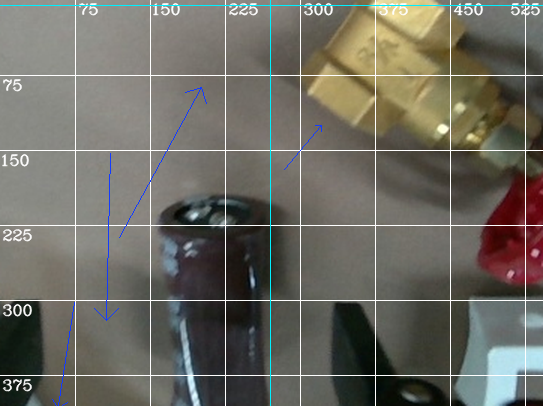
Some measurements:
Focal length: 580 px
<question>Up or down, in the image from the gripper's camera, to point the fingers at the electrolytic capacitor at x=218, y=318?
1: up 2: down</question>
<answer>1: up</answer>
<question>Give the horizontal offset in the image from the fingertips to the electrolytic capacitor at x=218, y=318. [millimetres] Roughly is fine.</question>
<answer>Right by 9 mm.</answer>
